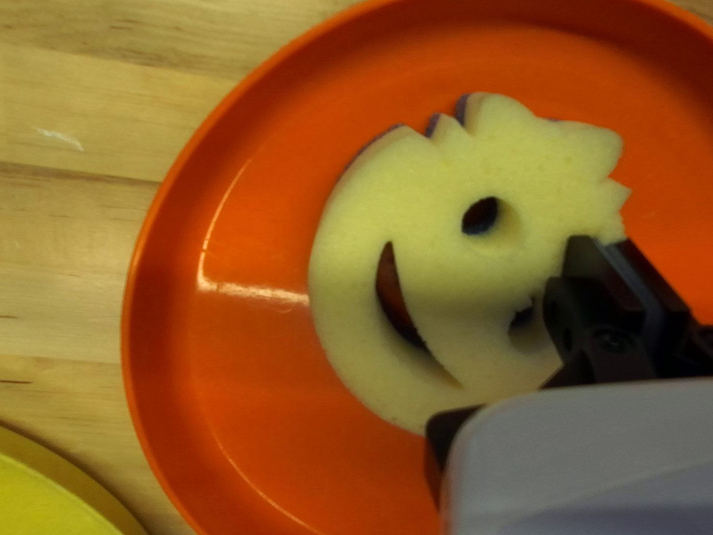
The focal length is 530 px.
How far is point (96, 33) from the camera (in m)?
0.161
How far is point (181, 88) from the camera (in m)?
0.169
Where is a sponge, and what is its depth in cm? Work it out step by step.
Pixel: (426, 219)
Edge pixels: (376, 414), (531, 112)
Size in pixels = sqrt((531 - 376)**2 + (414 - 112)**2) = 339 px
Actual size ~ 10.3 cm
Distance from the camera = focal length * actual size / size in pixels = 530 * 10.3 / 339 = 16.1 cm
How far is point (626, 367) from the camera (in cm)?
10.4
